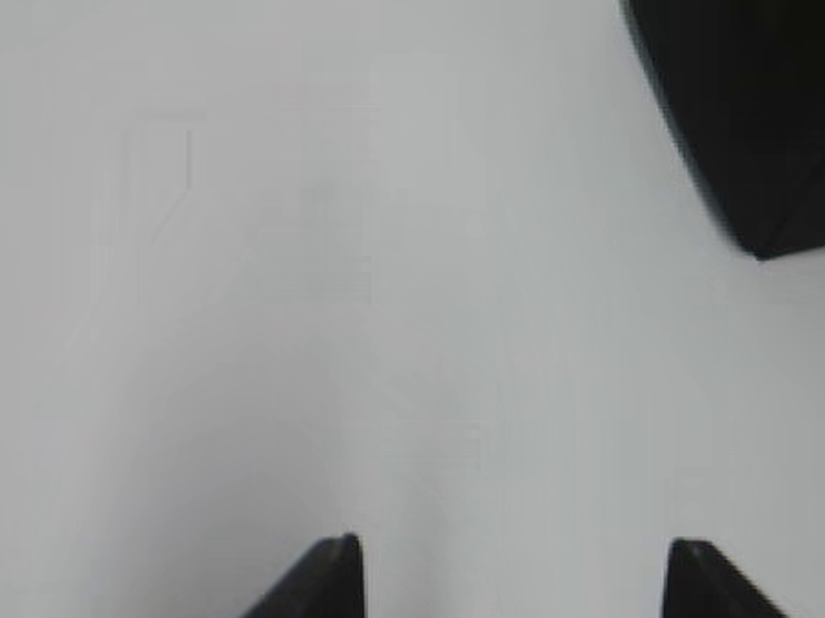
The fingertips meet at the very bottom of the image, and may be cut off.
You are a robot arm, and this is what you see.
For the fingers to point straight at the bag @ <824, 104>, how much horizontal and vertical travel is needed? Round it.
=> right by 10 cm and up by 5 cm
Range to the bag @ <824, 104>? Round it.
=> about 29 cm
